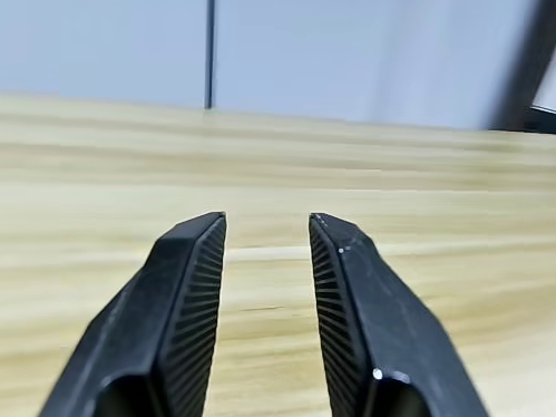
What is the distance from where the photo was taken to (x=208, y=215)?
0.301ft

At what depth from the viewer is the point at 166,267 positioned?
0.07 metres

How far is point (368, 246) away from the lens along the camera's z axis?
0.236ft

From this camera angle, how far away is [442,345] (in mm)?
56

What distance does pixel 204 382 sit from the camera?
0.08 meters

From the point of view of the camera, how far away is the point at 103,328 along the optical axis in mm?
59

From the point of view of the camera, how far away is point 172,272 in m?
0.07

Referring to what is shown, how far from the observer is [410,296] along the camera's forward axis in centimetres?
6.2
